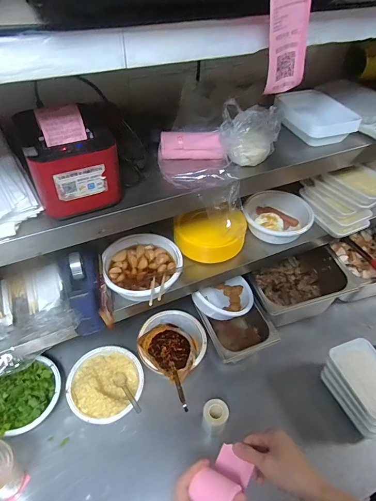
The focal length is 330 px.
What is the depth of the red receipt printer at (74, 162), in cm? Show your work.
Edge pixels: (57, 107), (85, 213)
Real span ~ 16.3 cm
Span in the image = sqrt((85 - 57)**2 + (213 - 107)**2) = 110 px
Distance from the camera = focal length * real span / span in the image = 330 * 16.3 / 110 = 48.9 cm
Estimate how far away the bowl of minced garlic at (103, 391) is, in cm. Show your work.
Edge pixels: (105, 346), (105, 425)
Real span ~ 18.4 cm
Span in the image = 425 - 346 = 79 px
Distance from the camera = focal length * real span / span in the image = 330 * 18.4 / 79 = 76.9 cm
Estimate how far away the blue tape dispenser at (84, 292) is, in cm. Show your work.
Edge pixels: (75, 251), (92, 334)
Real span ~ 16.6 cm
Span in the image = sqrt((92 - 75)**2 + (334 - 251)**2) = 85 px
Distance from the camera = focal length * real span / span in the image = 330 * 16.6 / 85 = 64.4 cm
